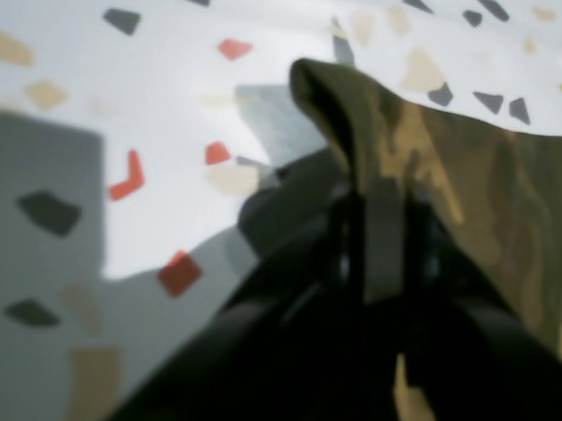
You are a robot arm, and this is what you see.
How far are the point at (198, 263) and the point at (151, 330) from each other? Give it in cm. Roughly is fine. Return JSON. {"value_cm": 2}
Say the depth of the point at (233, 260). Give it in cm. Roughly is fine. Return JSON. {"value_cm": 12}
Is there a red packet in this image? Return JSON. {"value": false}
